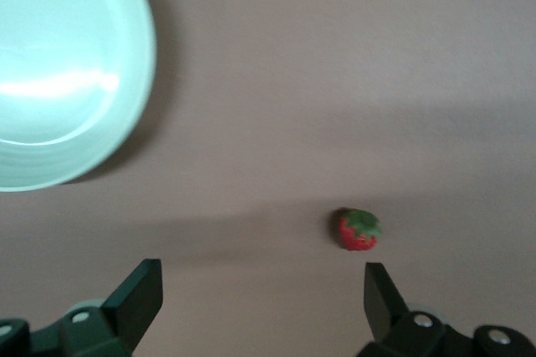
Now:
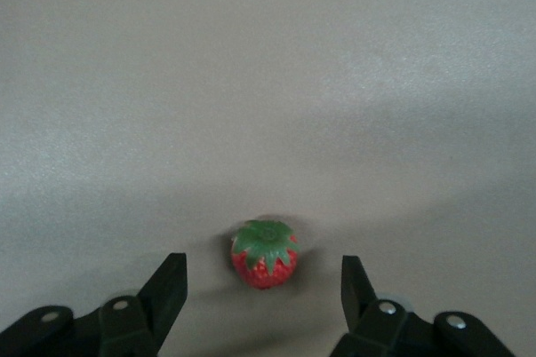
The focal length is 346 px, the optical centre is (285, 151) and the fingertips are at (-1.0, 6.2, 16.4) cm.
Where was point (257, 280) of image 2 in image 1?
[358, 246]
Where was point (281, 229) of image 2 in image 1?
[373, 218]
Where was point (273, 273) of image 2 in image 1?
[368, 243]
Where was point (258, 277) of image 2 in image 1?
[359, 244]
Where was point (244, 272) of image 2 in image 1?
[349, 240]
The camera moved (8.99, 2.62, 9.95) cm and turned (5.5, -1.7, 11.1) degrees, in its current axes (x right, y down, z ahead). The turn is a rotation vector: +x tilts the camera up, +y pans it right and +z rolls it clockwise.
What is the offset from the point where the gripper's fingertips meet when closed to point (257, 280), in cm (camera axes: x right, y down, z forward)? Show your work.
Same point in image 1: (358, 246)
Lens distortion: small
With the camera's turn undone = (358, 246) rotated by (-5.5, 1.7, -11.1) degrees = (392, 266)
Disparity in x = 392 − 257 = 135 px
Pixels from centre = 392 − 285 = 107 px
Depth = (focal length × move right − pixels from centre × move ahead) ÷ disparity = (346 × 8.99 − 107 × 9.95) ÷ 135 = (3110.54 − 1064.65) ÷ 135 = 2045.89 ÷ 135 = 15.2 cm
Right of the camera = (x − centre x) × depth ÷ focal length = (257 − 285) × 15.2 ÷ 346 = -1.2 cm
Down from the camera = (y − centre y) × depth ÷ focal length = (280 − 151) × 15.2 ÷ 346 = 5.7 cm
Offset = (right, down, depth) − fingertips = (-1.2, 5.7, 15.2) − (-1.0, 6.2, 16.4) = (-0.2, -0.5, -1.2) cm
Between the fingers? yes
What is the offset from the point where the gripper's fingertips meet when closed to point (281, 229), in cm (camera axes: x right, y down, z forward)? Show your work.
Same point in image 1: (373, 218)
Lens distortion: small
With the camera's turn undone = (373, 218) rotated by (-5.5, 1.7, -11.1) degrees = (401, 234)
Disparity in x = 401 − 281 = 120 px
Pixels from centre = 401 − 285 = 116 px
Depth = (focal length × move right − pixels from centre × move ahead) ÷ disparity = (346 × 8.99 − 116 × 9.95) ÷ 120 = (3110.54 − 1154.2) ÷ 120 = 1956.34 ÷ 120 = 16.3 cm
Right of the camera = (x − centre x) × depth ÷ focal length = (281 − 285) × 16.3 ÷ 346 = -0.2 cm
Down from the camera = (y − centre y) × depth ÷ focal length = (229 − 151) × 16.3 ÷ 346 = 3.7 cm
Offset = (right, down, depth) − fingertips = (-0.2, 3.7, 16.3) − (-1.0, 6.2, 16.4) = (0.8, -2.5, -0.1) cm
Between the fingers? no
